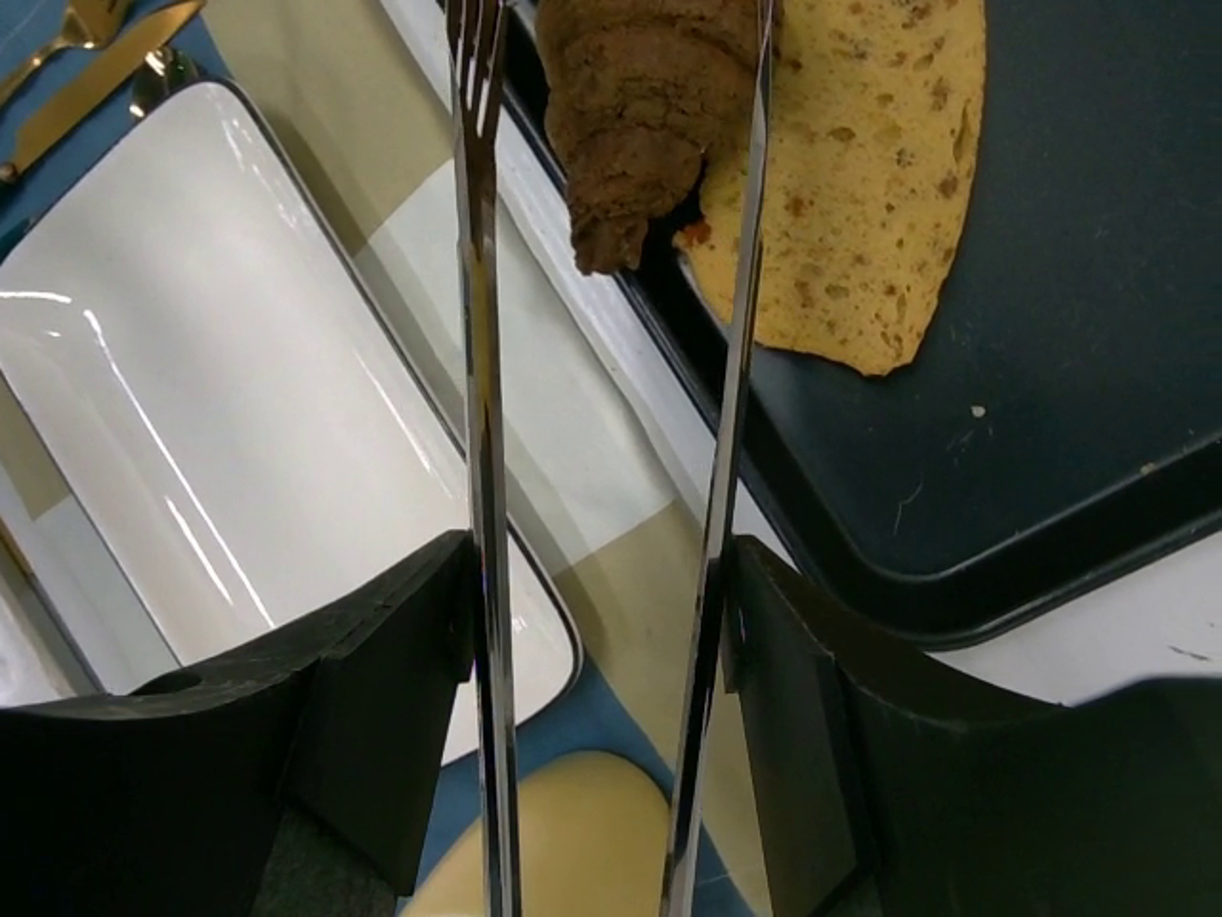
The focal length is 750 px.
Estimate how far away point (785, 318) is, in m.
0.221
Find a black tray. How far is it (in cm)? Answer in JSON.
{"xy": [948, 520], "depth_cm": 24.1}
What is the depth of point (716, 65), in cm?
18.6
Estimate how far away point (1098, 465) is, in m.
0.228
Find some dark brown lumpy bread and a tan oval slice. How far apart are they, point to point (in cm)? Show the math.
Dark brown lumpy bread: pixel (652, 77), depth ≈ 18.5 cm
Tan oval slice: pixel (881, 77), depth ≈ 20.6 cm
Offset in the image plane ≈ 6.5 cm
Depth offset = 20.6 − 18.5 = 2.1 cm
Total distance = √(offset in the image plane² + depth offset²) = √(6.5² + 2.1²) = 6.8 cm
